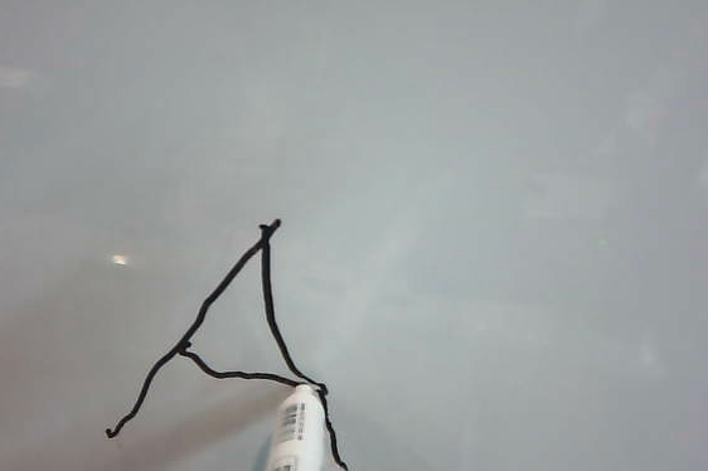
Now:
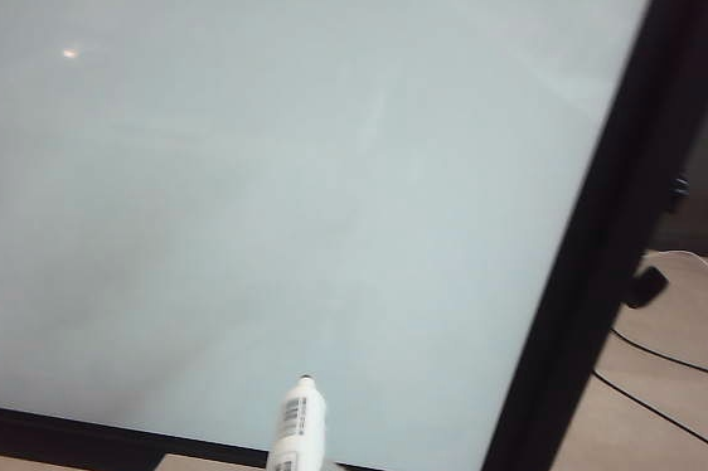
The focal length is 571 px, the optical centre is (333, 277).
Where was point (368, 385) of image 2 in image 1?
out of view
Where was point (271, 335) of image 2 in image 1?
out of view
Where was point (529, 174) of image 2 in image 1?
out of view
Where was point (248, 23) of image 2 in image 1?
out of view
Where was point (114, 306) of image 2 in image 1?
out of view
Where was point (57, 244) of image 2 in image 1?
out of view
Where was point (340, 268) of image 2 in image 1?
out of view
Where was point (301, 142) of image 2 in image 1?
out of view
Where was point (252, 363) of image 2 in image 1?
out of view
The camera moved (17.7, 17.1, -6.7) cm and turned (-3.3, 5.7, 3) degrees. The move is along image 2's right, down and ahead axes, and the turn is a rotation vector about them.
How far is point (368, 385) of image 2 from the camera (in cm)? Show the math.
Match in image 1: out of view, so can't triangulate
Depth ≈ 35.3 cm
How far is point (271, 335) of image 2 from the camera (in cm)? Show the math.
Match in image 1: out of view, so can't triangulate
Depth ≈ 34.3 cm
